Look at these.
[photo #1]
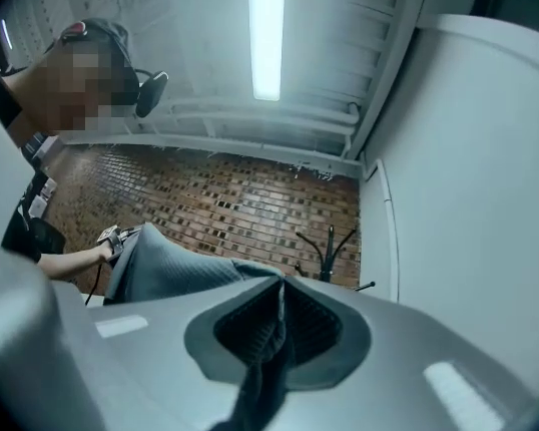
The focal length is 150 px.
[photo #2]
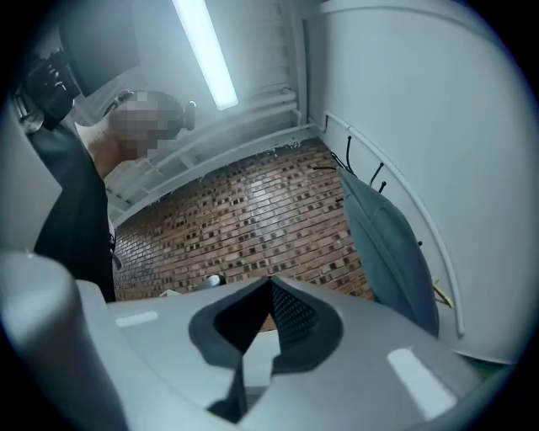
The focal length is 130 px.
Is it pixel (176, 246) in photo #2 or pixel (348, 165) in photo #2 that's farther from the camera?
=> pixel (176, 246) in photo #2
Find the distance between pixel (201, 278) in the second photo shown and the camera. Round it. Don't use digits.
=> ninety-two centimetres
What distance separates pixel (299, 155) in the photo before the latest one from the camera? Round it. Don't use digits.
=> one hundred forty-three centimetres
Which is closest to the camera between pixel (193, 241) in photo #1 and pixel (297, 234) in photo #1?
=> pixel (297, 234) in photo #1
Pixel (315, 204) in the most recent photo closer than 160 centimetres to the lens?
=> yes
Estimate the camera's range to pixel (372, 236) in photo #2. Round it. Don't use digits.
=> thirty-three centimetres
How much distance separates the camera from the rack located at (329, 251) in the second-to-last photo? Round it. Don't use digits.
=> sixty-five centimetres
